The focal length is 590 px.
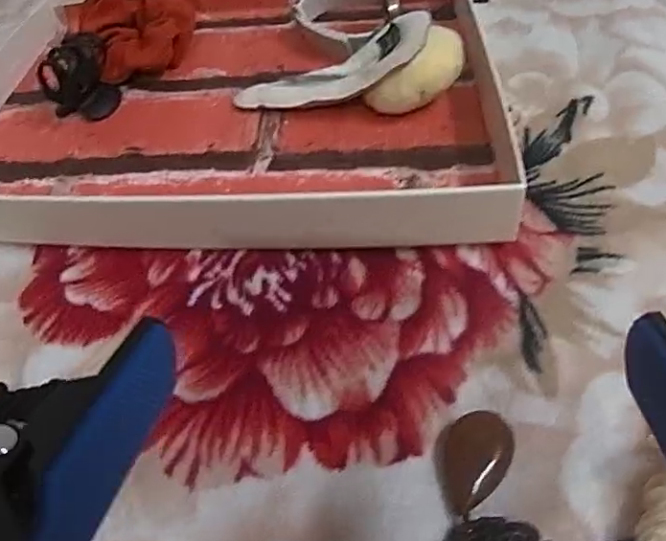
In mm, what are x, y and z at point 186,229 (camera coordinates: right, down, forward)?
(-65, -17, 256)

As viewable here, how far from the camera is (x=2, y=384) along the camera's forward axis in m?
0.216

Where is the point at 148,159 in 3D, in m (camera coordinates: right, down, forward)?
(-0.103, -0.058, 0.310)

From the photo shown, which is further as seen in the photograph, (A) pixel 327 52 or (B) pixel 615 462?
(A) pixel 327 52

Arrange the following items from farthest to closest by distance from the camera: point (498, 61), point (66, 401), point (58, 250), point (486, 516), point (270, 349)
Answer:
1. point (498, 61)
2. point (58, 250)
3. point (270, 349)
4. point (486, 516)
5. point (66, 401)

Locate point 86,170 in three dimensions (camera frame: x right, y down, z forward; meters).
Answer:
(-0.139, -0.050, 0.309)

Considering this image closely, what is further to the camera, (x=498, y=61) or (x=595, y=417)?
(x=498, y=61)

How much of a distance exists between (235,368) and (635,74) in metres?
0.287

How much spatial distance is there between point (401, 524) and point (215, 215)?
143 millimetres

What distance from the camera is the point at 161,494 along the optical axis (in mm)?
200

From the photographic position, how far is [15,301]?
0.851 feet

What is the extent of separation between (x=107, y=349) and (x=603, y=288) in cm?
21.3

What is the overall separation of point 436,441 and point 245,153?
0.180m

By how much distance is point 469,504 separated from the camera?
0.189m

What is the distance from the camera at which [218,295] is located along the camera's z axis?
0.259 metres

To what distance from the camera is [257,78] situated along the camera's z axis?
0.353 m

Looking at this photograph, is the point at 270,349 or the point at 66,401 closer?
the point at 66,401

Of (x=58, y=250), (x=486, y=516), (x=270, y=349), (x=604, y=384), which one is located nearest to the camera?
(x=486, y=516)

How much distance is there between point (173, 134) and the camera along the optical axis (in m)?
0.323

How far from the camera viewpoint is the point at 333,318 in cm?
24.6

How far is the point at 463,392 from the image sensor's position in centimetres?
21.8

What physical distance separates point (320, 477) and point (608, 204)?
184 millimetres

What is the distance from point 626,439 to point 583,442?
1.7 centimetres
